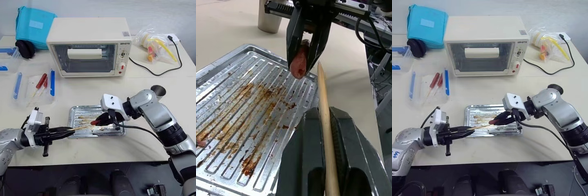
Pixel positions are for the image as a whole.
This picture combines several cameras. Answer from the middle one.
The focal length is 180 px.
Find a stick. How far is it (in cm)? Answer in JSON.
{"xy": [325, 128], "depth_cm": 8.2}
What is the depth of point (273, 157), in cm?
16.5
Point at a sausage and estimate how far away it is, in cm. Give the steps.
Location: (299, 60)
Edge pixels: (296, 78), (301, 42)
Size in pixels = √((301 - 296)² + (78 - 42)²) = 36 px
Physical size ≈ 3.9 cm
Depth = focal length × physical size / size in pixels = 180 × 3.9 / 36 = 19.5 cm
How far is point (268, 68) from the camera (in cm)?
27.7
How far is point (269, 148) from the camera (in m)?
0.171
